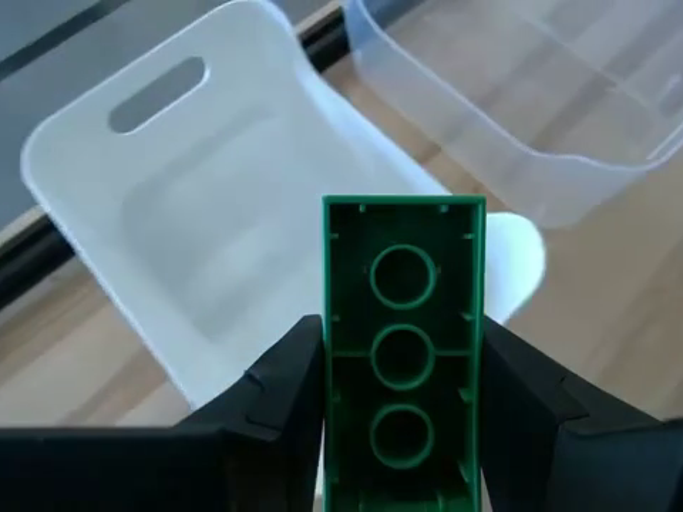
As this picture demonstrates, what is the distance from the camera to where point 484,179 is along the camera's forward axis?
0.27 meters

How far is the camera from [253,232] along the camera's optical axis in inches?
10.52

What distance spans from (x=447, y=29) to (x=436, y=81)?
110 millimetres

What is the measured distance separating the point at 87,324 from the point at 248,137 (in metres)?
0.14

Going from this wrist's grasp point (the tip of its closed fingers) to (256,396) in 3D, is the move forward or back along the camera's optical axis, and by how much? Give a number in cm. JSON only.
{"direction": "back", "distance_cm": 4.2}

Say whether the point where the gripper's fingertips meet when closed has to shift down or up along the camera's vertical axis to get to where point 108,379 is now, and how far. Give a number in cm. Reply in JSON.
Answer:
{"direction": "down", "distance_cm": 4.5}

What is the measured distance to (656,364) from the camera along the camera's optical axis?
232 mm

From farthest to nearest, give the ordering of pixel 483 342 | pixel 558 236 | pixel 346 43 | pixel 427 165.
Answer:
pixel 346 43, pixel 427 165, pixel 558 236, pixel 483 342

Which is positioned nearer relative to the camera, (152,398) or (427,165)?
(152,398)

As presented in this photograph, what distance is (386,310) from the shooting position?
0.307 feet

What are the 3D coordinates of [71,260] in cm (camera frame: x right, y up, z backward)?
(-15.7, -0.3, -27.0)

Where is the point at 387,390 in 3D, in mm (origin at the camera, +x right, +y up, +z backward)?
(9, -27, -93)

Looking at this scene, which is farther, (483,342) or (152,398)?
(152,398)

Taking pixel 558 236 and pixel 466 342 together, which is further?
pixel 558 236

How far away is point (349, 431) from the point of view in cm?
9.3

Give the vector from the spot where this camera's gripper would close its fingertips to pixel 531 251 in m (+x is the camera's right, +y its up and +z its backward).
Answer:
(0.061, 0.022, -0.067)

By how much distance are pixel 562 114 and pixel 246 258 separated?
0.22 metres

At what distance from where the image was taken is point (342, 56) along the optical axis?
31.4 cm

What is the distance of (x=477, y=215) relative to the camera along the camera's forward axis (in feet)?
0.30

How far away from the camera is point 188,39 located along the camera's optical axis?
224mm

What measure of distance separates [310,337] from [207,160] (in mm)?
220

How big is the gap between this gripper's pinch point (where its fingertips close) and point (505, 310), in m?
0.07

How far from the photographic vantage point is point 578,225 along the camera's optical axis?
26.3cm

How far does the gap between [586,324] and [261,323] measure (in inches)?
6.86

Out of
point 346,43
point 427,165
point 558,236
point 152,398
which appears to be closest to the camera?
point 152,398

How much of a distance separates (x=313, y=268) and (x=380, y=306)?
0.544 ft

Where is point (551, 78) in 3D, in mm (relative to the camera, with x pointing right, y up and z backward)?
(138, 117, -300)
